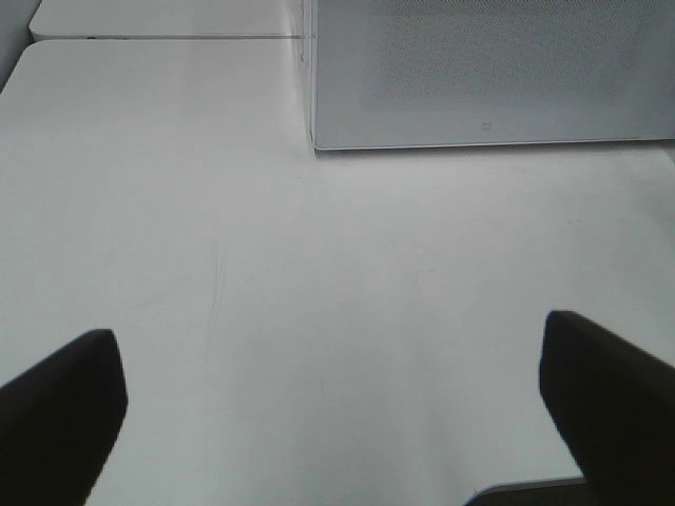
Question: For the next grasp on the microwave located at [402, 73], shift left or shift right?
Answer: Right

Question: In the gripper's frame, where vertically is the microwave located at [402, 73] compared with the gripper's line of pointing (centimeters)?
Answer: 3.7 centimeters up

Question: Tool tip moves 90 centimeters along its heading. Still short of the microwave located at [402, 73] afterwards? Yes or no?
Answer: No

